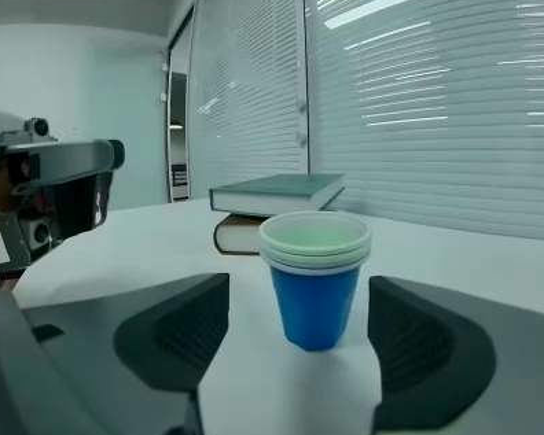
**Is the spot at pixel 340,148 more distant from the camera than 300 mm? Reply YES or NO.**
YES

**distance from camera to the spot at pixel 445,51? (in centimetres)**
The camera is 23.7 cm from the spot at pixel 445,51.

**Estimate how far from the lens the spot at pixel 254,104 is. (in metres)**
I'd estimate 0.722 m.

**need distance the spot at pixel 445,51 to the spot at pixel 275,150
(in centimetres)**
Roughly 56.0 cm.

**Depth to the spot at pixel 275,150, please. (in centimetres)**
68.3 cm from the camera.

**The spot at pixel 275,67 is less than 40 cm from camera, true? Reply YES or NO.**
NO

